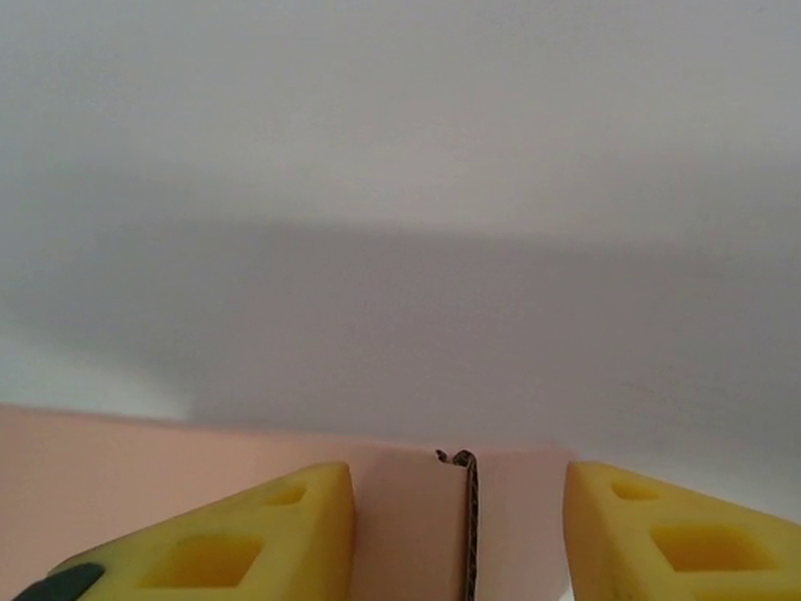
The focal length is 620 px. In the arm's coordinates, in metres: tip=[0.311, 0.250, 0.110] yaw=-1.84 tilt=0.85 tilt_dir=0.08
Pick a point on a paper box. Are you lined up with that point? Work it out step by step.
Paper box: pixel (411, 554)
Spot straight below the gripper: (458, 494)
Offset right in the image ≈ -0.006 m
Offset up in the image ≈ -0.008 m
Image right, in the arm's axes = (cos(yaw), sin(yaw)) = (cos(-1.84), sin(-1.84)) = (-0.266, -0.964)
Image up, in the arm's axes = (-sin(yaw), cos(yaw)) = (0.964, -0.266)
Move = offset right × image right + offset up × image up = -0.006 × (-0.266, -0.964) + (-0.008) × (0.964, -0.266) = (-0.006, 0.008) m
New position = tip + move = (0.311, 0.250) + (-0.006, 0.008) = (0.305, 0.258) m
Length of the move = √((-0.006)² + 0.008²) = 0.010 m
Lined up (within 0.02 m)? 0.010 < 0.02, so yes
